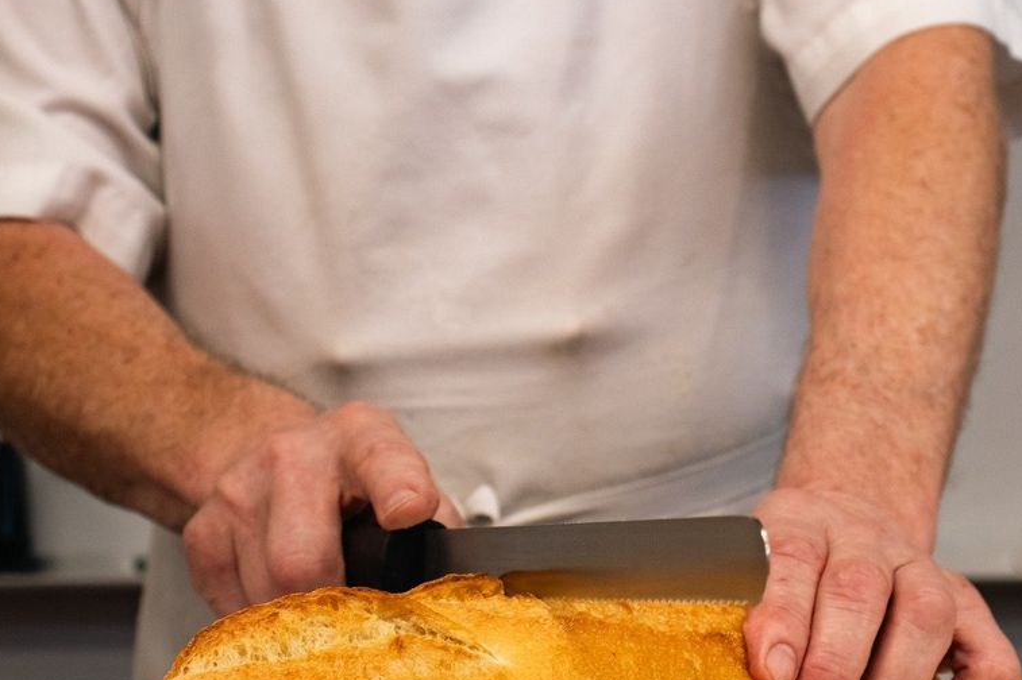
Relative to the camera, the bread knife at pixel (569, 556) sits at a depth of 136 cm.
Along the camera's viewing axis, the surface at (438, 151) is 184 cm out.
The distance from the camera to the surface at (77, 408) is 177 cm.
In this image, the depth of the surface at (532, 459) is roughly 184 cm.
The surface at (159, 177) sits 195 cm from the camera.
